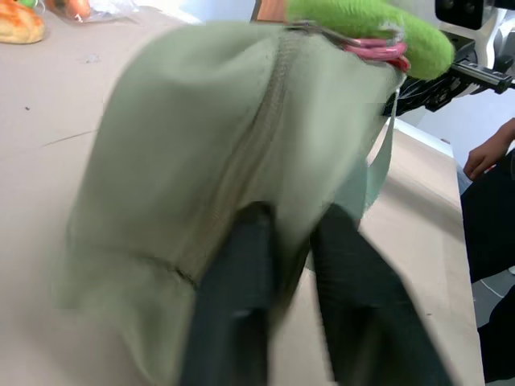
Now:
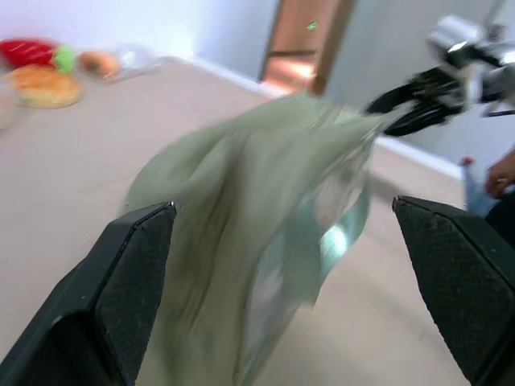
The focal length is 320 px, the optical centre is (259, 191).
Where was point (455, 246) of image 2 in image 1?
on the gripper
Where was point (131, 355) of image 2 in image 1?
on the gripper
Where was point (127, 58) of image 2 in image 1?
[100, 1]
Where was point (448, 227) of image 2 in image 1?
on the gripper
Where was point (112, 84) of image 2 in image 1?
[83, 26]
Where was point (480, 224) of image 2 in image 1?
on the gripper
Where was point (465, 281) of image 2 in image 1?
on the gripper
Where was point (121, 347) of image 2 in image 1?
on the gripper
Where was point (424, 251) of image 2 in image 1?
on the gripper
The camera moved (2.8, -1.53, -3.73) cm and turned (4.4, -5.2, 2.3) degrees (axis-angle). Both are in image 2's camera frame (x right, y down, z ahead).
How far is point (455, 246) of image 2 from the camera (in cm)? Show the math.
Match in image 1: it moves with the camera, so can't triangulate
Estimated depth ~ 7.2 cm
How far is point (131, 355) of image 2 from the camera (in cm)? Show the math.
Match in image 1: it moves with the camera, so can't triangulate
Estimated depth ~ 6.6 cm
